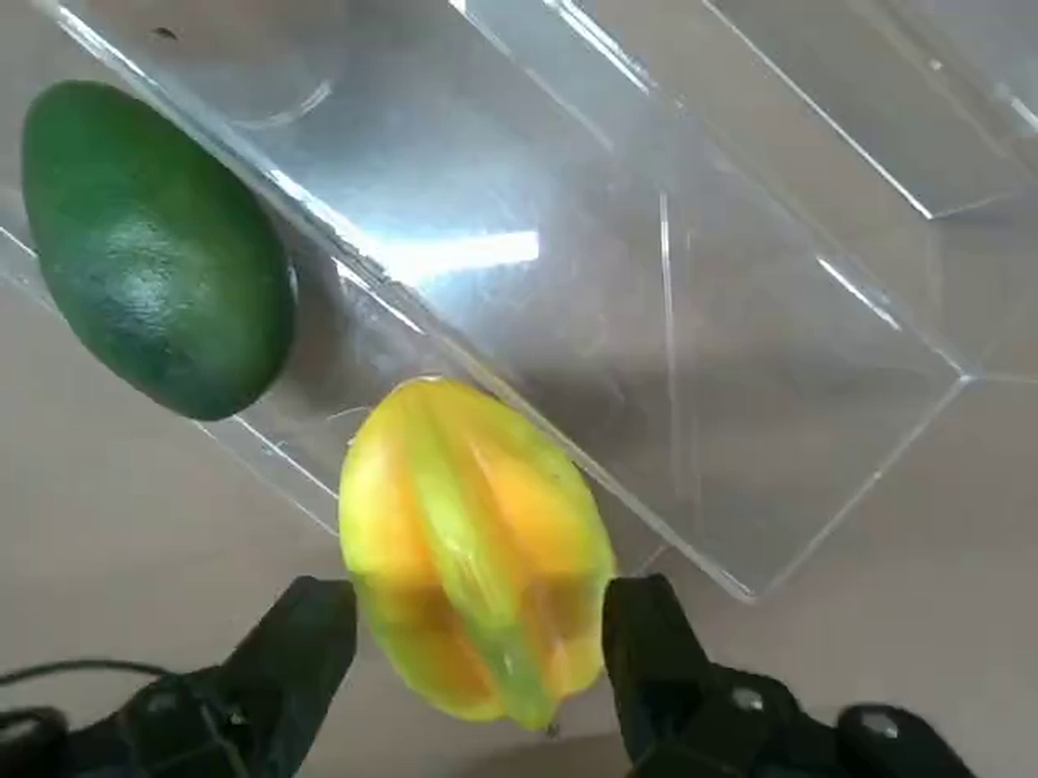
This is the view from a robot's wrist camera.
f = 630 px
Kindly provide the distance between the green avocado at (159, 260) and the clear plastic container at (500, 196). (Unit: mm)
About 120 mm

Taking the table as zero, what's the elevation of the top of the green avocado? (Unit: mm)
About 84 mm

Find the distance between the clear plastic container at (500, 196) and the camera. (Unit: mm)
About 231 mm

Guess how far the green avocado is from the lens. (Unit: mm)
About 151 mm

